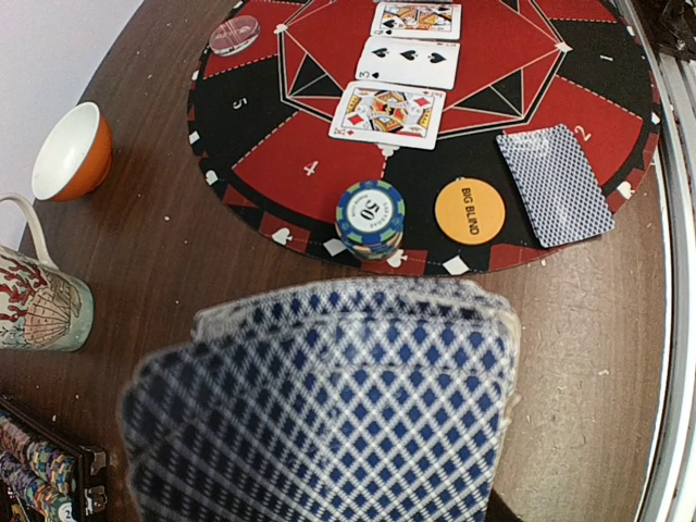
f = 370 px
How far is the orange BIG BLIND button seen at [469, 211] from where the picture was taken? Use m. About 0.238m.
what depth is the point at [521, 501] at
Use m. About 0.189m.
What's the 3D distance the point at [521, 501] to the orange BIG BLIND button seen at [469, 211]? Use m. About 0.199m.
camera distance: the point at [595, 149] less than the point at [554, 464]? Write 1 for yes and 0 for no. 0
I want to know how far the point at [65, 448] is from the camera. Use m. About 0.228m.
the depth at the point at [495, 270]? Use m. About 0.229m.
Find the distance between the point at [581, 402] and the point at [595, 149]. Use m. About 0.188m.
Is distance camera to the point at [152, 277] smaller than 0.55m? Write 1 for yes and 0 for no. 1
